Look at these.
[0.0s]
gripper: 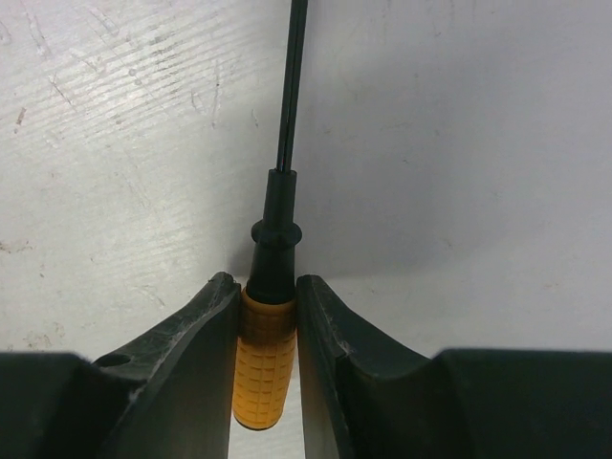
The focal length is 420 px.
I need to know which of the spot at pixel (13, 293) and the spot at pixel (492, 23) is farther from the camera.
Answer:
the spot at pixel (13, 293)
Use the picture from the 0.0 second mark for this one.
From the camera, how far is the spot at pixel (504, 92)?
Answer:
133 millimeters
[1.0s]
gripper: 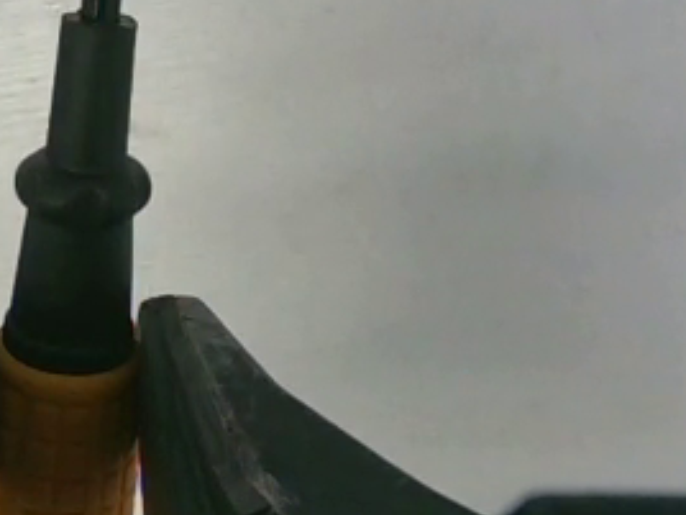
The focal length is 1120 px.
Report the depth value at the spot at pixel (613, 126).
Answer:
342 millimeters
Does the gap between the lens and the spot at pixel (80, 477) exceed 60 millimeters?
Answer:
yes
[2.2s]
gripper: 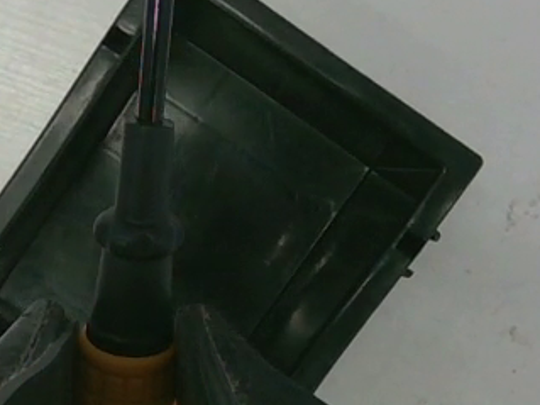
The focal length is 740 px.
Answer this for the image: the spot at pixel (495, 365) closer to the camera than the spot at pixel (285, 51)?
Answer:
no
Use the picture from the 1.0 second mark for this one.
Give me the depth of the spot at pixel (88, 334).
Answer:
131 millimeters
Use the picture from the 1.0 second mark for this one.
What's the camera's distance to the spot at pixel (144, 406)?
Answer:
126 millimeters
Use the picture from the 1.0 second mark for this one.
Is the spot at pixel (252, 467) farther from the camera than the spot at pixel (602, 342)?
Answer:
no
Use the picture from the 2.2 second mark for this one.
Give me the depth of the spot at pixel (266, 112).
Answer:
308 millimeters
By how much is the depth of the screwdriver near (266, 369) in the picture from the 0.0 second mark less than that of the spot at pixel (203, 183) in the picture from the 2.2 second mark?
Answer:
165 millimeters
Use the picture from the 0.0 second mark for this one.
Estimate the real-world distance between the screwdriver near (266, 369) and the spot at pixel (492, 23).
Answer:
129 millimeters
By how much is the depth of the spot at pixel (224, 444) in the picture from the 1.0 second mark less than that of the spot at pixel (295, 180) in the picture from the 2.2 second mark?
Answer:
221 millimeters
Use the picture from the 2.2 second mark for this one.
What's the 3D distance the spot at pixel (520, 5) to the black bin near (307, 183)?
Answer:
112 millimeters
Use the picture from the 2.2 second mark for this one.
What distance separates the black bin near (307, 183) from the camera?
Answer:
312 millimeters
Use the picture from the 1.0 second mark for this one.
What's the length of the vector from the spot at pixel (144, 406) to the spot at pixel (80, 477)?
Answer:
17 millimeters
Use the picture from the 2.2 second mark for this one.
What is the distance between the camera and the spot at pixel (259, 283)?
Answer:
312 millimeters
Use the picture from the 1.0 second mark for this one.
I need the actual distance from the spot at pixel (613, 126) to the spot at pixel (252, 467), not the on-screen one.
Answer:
273 millimeters
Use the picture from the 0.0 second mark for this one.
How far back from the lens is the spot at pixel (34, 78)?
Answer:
121 millimeters
